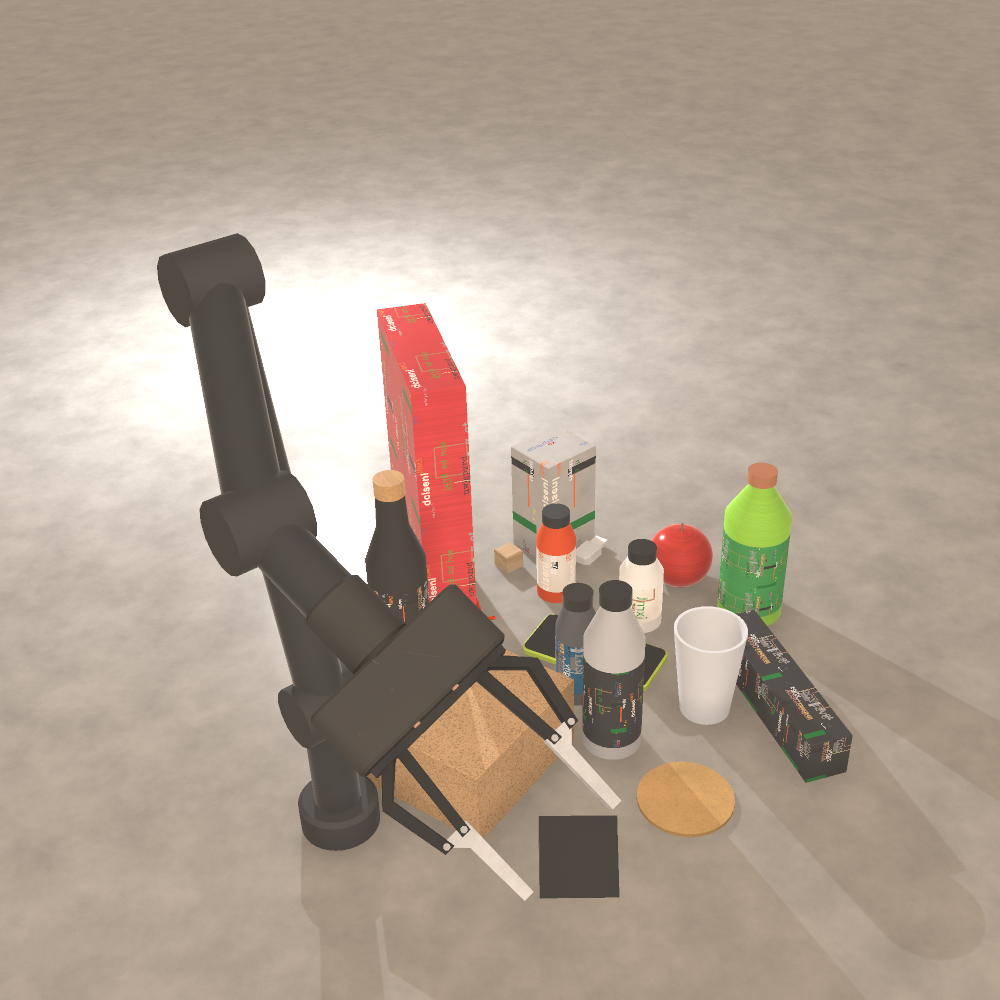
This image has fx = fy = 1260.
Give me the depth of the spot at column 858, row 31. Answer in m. 3.49
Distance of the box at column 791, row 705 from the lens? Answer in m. 1.18
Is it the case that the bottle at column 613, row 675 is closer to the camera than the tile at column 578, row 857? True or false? false
